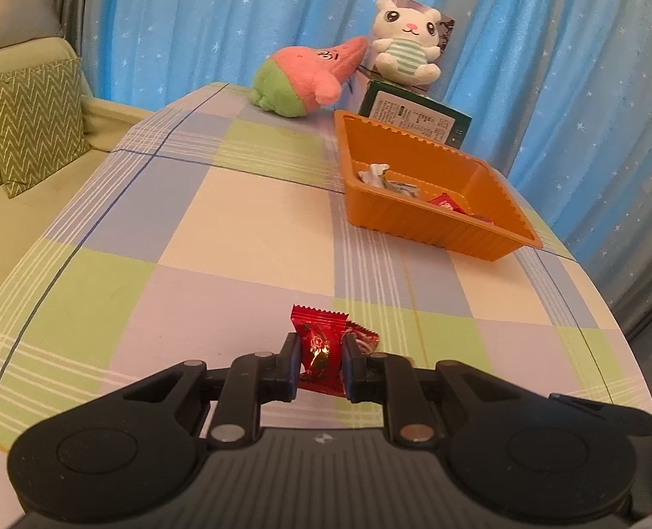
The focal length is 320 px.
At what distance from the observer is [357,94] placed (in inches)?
21.17

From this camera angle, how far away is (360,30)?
703 mm

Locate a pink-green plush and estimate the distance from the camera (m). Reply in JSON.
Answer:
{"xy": [306, 78], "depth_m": 0.498}

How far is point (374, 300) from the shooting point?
0.28 meters

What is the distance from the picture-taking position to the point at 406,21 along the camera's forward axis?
43.4 centimetres

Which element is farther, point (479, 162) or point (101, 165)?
point (479, 162)

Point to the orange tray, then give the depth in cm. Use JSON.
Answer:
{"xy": [496, 192], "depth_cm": 43.8}

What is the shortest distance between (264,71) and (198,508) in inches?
24.67

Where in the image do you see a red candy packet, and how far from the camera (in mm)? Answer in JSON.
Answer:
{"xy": [321, 350], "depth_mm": 146}

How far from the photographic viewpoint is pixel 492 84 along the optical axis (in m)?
0.73

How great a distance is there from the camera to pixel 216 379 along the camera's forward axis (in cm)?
9.1

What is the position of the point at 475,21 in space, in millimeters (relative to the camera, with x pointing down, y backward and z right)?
(-618, -582, 382)

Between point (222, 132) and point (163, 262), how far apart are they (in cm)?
27.3

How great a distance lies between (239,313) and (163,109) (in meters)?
0.42

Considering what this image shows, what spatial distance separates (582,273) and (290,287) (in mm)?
585

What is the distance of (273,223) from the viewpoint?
12.35 inches

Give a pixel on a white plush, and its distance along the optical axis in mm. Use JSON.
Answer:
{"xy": [407, 41], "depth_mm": 449}

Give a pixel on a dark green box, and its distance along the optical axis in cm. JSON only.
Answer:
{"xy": [414, 114], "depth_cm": 50.1}

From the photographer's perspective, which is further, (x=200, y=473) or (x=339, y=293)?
(x=339, y=293)

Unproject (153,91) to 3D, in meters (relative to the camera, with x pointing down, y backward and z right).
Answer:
(-0.638, -0.942, -0.635)

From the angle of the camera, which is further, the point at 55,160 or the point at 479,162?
the point at 55,160

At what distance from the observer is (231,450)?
5.4 centimetres
